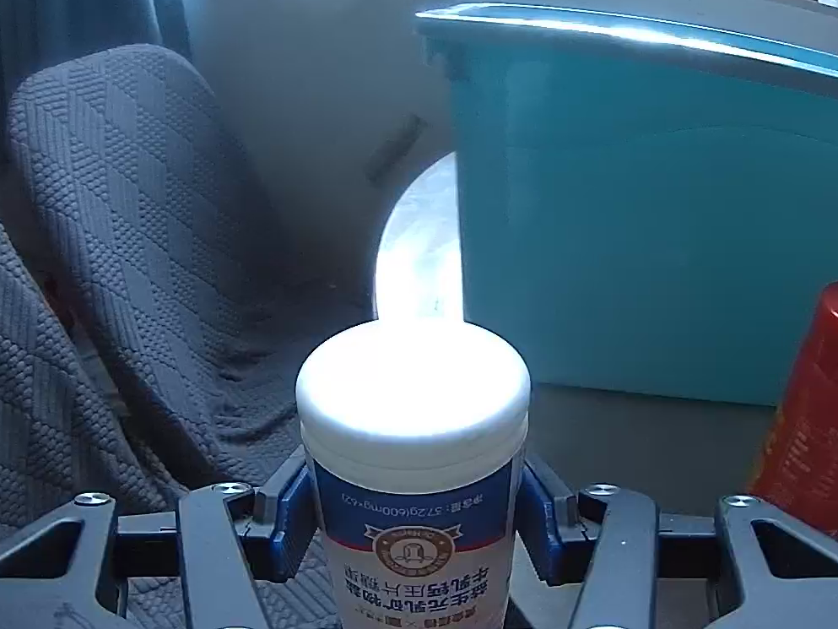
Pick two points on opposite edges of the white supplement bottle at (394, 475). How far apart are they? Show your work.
True size ≈ 4.0 cm
Edges: (313, 475), (519, 475)
Size in the image = 519 - 313 = 206 px
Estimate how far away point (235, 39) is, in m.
0.953
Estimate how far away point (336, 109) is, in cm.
98.9
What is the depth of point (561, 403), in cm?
31.3
